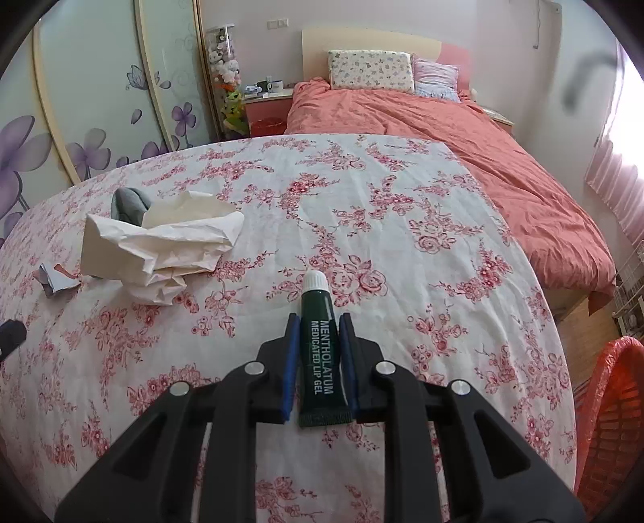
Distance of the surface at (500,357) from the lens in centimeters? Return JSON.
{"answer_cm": 11.3}
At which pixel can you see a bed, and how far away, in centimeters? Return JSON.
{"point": [463, 133], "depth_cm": 104.7}
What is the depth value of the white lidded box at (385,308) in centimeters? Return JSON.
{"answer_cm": null}
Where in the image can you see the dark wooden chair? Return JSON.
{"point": null}
